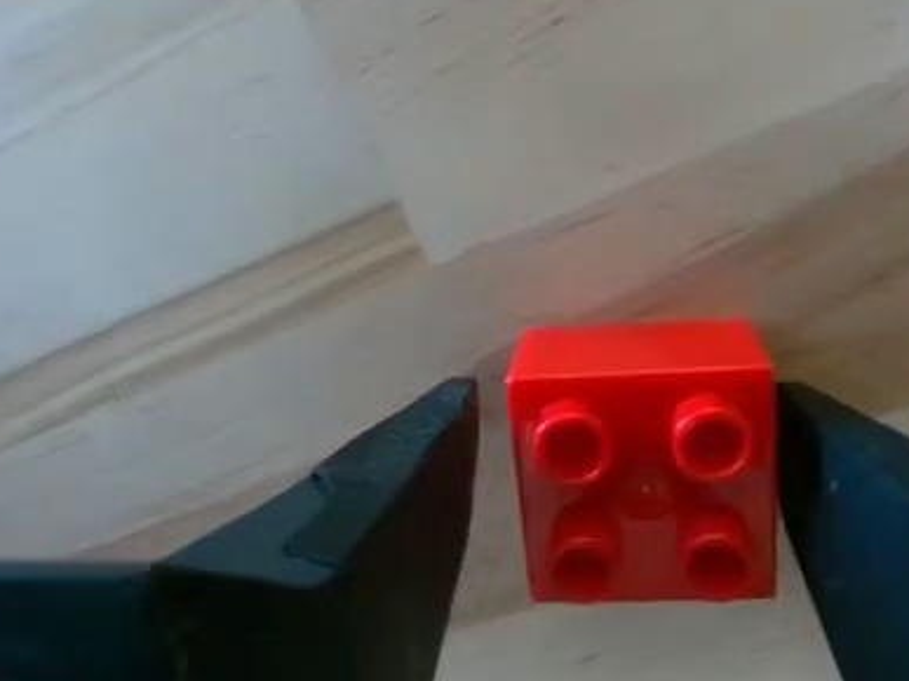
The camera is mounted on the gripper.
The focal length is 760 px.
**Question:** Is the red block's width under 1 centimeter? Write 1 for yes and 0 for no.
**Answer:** 0

